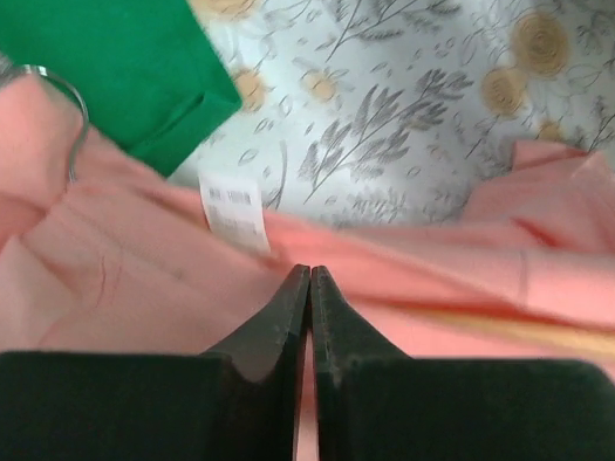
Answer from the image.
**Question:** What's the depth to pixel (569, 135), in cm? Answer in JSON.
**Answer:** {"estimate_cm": 25.9}

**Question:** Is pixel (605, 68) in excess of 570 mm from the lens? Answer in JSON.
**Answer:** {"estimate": false}

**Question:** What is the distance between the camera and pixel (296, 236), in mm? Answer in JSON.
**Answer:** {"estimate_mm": 188}

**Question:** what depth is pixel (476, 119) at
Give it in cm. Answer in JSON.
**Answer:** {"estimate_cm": 24.4}

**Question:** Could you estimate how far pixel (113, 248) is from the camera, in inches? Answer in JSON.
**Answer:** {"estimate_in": 7.1}

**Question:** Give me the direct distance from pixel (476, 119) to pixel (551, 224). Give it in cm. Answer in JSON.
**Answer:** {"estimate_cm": 7.3}

